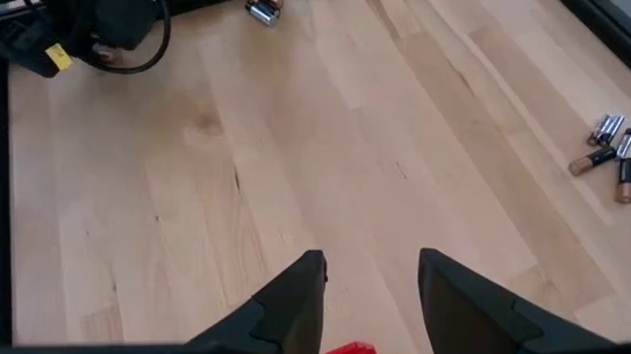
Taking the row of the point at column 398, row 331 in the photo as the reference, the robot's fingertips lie above it.
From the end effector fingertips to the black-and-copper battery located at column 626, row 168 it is 39.5 centimetres.
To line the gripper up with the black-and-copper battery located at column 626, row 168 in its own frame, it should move 28.2 centimetres to the right and 4.4 centimetres down.
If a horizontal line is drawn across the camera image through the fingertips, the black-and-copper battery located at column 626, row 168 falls above it.
